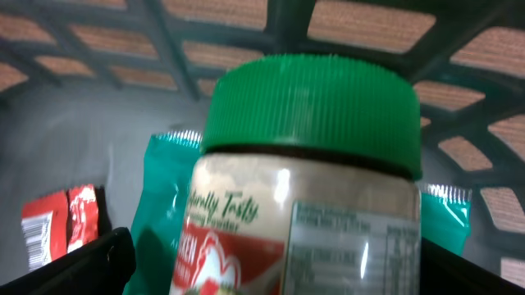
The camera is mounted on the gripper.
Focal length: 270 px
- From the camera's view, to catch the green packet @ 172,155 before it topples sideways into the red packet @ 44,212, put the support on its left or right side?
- left
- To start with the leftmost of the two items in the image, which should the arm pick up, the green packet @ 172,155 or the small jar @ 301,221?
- the green packet
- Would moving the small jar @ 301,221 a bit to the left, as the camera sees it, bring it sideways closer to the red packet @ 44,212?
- yes
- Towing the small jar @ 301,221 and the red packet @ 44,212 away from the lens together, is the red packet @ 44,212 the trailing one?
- no
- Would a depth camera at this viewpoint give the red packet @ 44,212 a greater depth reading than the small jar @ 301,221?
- yes
